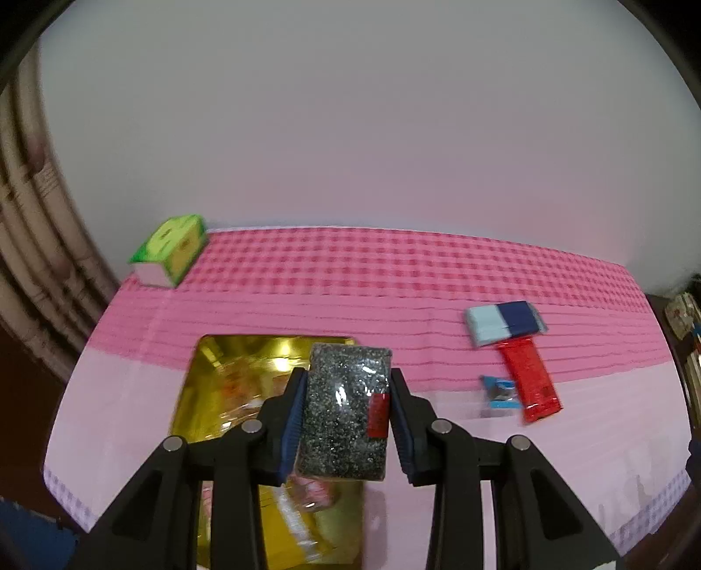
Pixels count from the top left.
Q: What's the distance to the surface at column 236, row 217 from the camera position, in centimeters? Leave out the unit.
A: 47.2
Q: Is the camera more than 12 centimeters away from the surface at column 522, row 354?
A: yes
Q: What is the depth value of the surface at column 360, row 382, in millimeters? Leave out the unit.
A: 100
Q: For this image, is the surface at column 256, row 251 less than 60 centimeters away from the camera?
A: yes
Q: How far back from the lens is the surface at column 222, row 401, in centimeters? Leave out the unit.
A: 23.8
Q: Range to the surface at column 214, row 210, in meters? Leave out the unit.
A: 0.462
